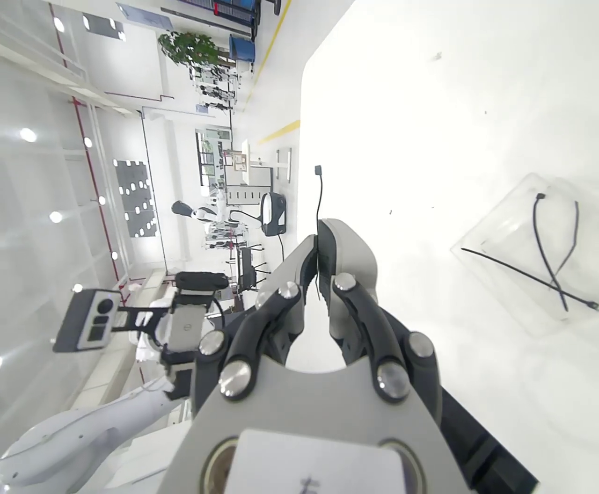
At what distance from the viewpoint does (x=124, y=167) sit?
5.49 meters

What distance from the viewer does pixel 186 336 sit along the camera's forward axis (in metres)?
0.28

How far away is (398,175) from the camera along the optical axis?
32.4 centimetres

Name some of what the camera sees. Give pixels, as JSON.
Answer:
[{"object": "clear plastic tray", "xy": [496, 226]}, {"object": "black zip tie", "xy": [320, 196]}]

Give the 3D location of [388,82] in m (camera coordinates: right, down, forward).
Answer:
(0.113, -0.236, 0.330)

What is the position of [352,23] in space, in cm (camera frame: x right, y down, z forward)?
(6.7, -40.1, 40.3)

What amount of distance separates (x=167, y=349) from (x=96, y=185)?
24.611 feet

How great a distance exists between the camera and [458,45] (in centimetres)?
23.2

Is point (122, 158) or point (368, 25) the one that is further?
point (122, 158)

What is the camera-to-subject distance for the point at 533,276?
0.19 m

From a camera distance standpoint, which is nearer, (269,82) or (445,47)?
(445,47)

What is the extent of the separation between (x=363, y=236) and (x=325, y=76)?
40.7 cm

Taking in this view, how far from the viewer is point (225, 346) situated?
6.9 centimetres

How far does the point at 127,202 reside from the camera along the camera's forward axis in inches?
220.19

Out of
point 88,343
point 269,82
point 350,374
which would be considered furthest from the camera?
point 269,82

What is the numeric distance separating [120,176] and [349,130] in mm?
7374

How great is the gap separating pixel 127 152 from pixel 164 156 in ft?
2.80

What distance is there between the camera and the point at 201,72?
4949 millimetres
